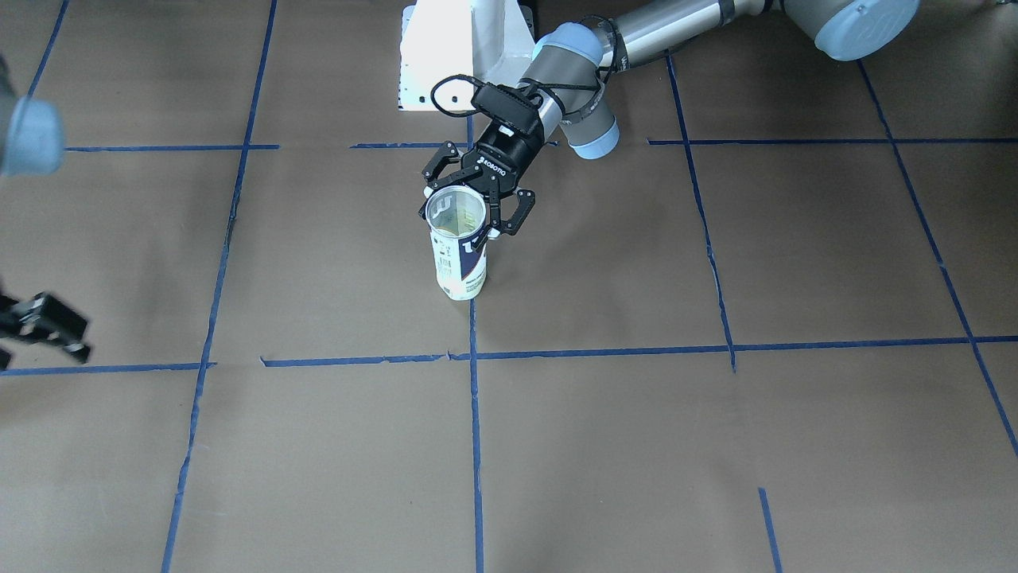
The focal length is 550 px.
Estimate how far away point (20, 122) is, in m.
0.523
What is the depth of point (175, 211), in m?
0.914
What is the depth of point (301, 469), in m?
0.759
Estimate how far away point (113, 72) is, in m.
1.026
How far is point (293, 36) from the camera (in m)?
1.078
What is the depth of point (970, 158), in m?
1.037
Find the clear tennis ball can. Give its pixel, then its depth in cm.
(456, 214), 76.0 cm
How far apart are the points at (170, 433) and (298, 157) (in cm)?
48.7
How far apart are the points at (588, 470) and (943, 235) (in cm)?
76.3
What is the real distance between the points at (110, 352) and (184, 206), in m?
0.261
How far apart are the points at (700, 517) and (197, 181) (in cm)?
95.4
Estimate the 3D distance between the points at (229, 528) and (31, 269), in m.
0.524
